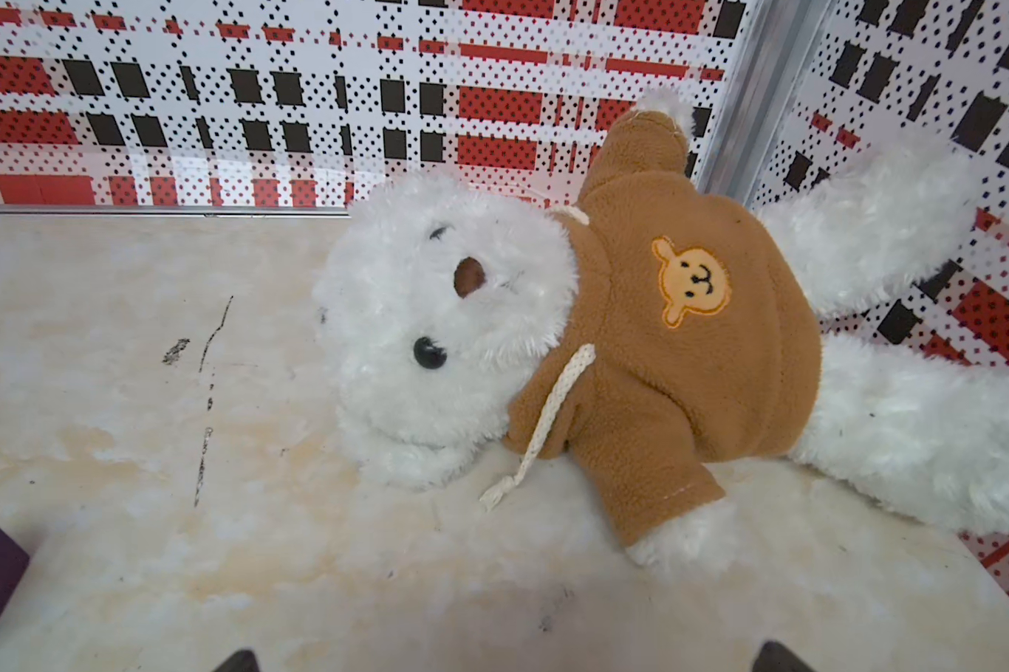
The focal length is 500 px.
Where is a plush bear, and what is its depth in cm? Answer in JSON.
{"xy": [607, 329], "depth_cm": 20.4}
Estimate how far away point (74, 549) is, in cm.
19.3
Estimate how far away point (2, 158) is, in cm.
38.5
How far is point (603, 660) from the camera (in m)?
0.186
